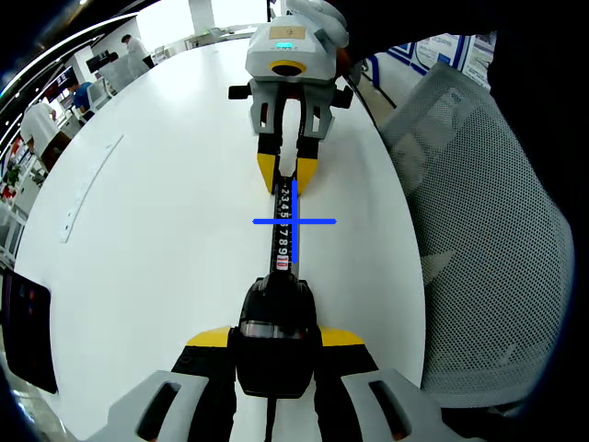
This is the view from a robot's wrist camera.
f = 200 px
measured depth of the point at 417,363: 140 millimetres.
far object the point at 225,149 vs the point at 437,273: The point at 225,149.
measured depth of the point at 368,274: 185 millimetres.
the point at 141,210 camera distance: 224 millimetres.
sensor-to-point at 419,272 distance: 184 millimetres.
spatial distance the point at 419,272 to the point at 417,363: 107 millimetres.
